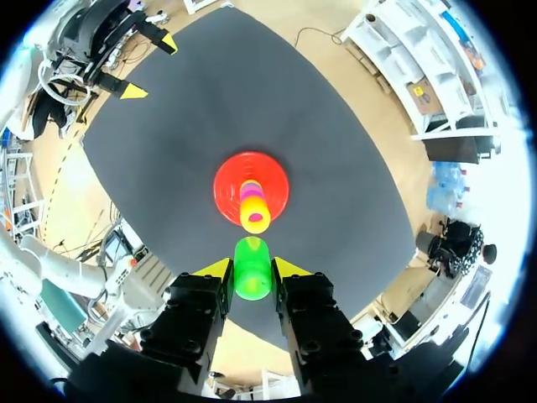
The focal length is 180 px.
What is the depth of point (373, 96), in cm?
104.9
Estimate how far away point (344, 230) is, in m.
0.44
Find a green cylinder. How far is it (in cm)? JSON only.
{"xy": [250, 268], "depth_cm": 10.0}
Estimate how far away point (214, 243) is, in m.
0.42
